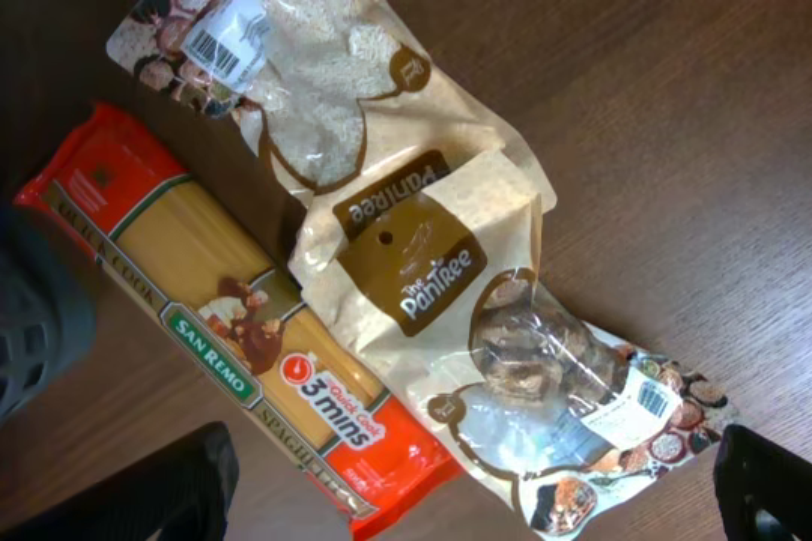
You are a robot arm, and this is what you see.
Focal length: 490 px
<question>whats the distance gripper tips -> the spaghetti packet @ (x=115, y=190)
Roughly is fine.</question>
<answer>30 centimeters away.</answer>
